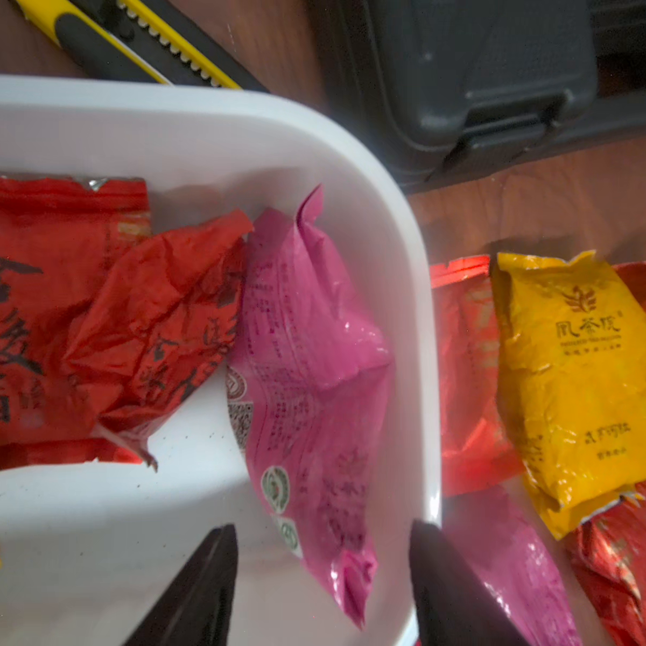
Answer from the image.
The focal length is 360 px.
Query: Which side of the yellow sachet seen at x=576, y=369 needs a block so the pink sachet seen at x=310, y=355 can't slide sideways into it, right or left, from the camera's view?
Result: left
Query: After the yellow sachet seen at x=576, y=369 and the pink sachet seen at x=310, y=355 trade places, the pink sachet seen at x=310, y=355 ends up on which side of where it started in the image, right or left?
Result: right
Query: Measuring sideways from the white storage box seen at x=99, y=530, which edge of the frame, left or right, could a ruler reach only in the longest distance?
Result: right
